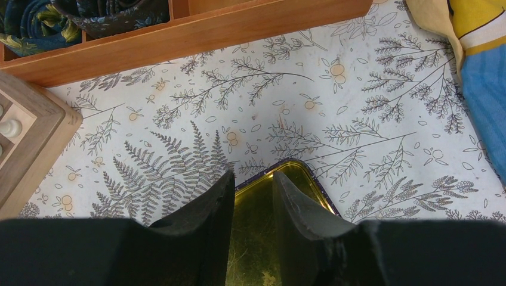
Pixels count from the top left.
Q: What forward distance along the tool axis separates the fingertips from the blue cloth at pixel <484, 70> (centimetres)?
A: The blue cloth at pixel <484, 70> is 9.7cm ahead.
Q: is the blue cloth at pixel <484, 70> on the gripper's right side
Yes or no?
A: yes
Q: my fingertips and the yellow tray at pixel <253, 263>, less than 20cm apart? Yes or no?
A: yes
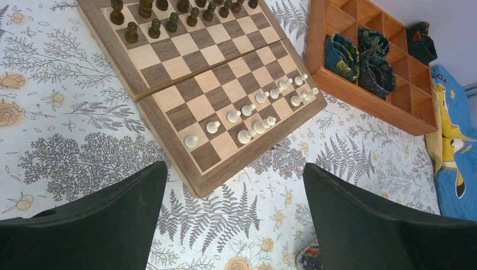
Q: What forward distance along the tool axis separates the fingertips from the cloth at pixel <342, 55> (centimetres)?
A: The cloth at pixel <342, 55> is 30.5cm ahead.
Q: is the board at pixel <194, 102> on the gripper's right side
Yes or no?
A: no
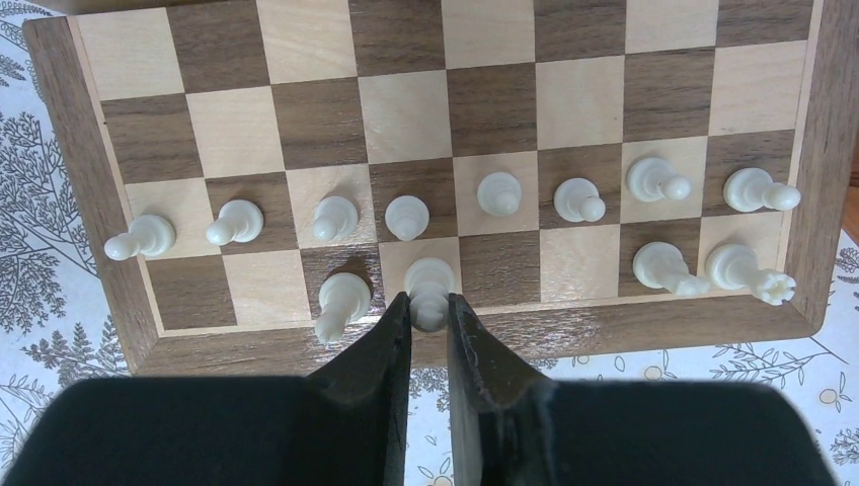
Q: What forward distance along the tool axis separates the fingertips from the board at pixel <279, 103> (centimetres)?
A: The board at pixel <279, 103> is 5.6cm ahead.
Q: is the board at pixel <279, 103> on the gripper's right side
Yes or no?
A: no
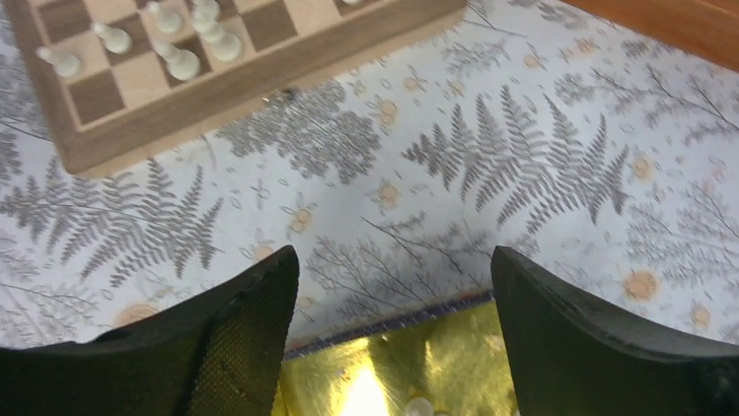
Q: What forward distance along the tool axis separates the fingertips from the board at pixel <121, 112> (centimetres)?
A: The board at pixel <121, 112> is 14.6cm ahead.
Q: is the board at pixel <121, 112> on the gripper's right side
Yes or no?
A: no
